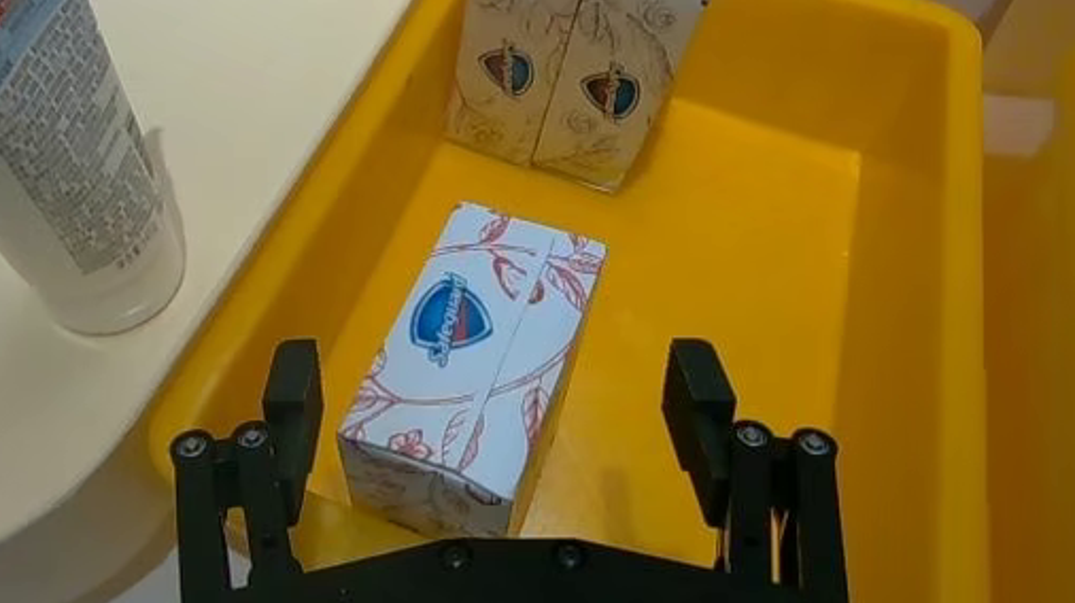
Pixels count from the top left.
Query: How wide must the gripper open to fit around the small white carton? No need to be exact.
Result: 3 centimetres.
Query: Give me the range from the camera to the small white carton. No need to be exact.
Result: 16 centimetres.
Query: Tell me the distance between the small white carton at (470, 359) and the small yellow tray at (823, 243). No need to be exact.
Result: 20 centimetres.
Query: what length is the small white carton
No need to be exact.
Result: 7 centimetres.
